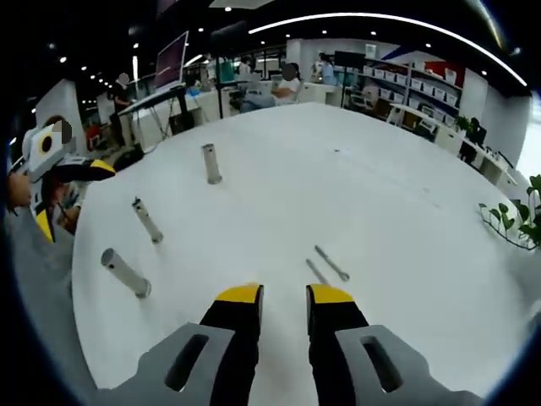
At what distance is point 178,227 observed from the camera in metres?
0.21

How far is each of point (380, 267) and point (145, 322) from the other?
254mm

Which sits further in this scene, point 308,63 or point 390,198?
point 308,63

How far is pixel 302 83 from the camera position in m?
2.00

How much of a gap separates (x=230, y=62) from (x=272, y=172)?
1806 millimetres

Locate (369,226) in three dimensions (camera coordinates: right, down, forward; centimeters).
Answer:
(11.8, 2.5, 21.2)

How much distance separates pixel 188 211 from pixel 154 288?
0.395ft

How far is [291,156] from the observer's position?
35.4 cm

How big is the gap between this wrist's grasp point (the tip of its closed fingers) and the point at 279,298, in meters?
0.03

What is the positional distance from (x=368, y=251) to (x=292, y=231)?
0.305 feet

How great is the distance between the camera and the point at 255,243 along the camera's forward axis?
195 mm

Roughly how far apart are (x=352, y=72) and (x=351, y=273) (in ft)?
18.03

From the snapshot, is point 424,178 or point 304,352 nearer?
point 304,352

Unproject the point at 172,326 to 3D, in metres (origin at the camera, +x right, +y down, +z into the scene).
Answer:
(-0.098, 0.111, 0.116)

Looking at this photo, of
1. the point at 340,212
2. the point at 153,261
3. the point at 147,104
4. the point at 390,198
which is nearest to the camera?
the point at 153,261

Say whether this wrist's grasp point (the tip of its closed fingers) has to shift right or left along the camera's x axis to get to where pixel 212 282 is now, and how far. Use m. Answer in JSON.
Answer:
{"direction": "left", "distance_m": 0.069}

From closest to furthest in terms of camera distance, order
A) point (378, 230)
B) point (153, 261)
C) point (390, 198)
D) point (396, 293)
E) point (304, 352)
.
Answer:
point (304, 352), point (396, 293), point (153, 261), point (378, 230), point (390, 198)

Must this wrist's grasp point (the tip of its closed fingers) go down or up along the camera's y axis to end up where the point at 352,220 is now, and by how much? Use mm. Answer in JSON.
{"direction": "up", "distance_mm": 44}

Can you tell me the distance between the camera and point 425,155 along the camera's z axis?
0.44 metres

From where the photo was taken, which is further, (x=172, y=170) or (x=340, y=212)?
(x=172, y=170)

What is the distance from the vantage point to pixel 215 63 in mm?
1304

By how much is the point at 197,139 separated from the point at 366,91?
485.3 centimetres

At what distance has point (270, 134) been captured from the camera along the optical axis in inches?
18.14

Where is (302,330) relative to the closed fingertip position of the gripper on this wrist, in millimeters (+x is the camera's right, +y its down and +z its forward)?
(15, 42, -1)

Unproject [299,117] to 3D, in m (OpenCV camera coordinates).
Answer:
(0.077, -0.339, 0.618)

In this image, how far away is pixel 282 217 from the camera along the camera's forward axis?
0.738 ft

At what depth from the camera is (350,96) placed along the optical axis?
3458 mm
